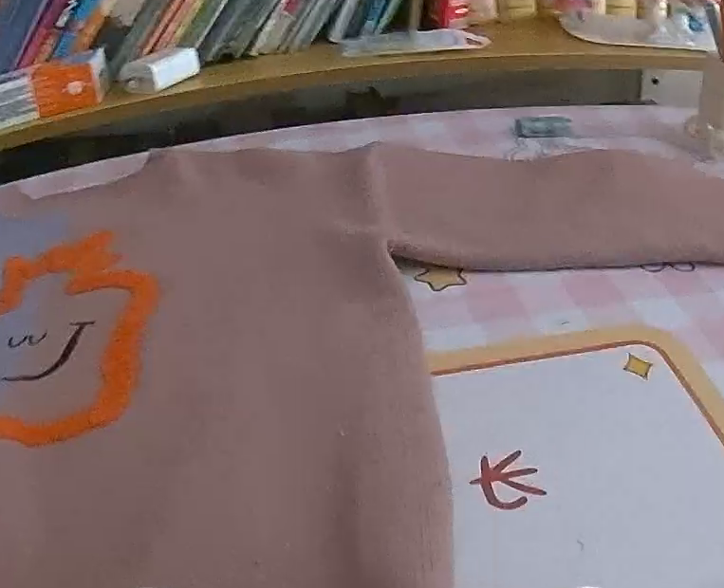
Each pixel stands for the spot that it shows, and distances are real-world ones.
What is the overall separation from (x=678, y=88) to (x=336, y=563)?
0.833 m

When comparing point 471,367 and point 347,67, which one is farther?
point 347,67

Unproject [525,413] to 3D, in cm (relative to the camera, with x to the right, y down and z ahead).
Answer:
(6.5, 4.6, 27.2)

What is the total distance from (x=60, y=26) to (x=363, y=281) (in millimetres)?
429

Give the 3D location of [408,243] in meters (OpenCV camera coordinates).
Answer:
(0.024, -0.027, 0.368)

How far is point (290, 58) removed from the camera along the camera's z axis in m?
0.603

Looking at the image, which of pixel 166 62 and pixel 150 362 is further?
pixel 166 62

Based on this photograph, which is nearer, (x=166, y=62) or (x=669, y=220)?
(x=669, y=220)

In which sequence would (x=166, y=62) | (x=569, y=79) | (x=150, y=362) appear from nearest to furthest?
1. (x=150, y=362)
2. (x=166, y=62)
3. (x=569, y=79)

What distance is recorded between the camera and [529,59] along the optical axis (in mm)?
574

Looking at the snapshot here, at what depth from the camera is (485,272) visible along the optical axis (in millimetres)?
360

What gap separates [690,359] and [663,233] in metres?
0.102

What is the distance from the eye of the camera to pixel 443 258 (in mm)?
361

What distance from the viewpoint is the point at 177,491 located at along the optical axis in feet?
0.790

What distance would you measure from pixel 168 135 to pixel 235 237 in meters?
0.426

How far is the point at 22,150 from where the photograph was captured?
71.0 cm

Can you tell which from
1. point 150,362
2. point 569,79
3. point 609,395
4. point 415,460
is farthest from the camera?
point 569,79

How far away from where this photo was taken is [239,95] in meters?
0.572

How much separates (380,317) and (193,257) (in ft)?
0.412

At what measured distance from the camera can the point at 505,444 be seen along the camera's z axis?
0.849 ft

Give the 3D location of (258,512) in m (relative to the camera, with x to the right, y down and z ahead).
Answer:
(-0.035, 0.073, 0.230)

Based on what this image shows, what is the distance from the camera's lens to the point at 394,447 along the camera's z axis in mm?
246

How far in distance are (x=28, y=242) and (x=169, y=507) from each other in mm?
266
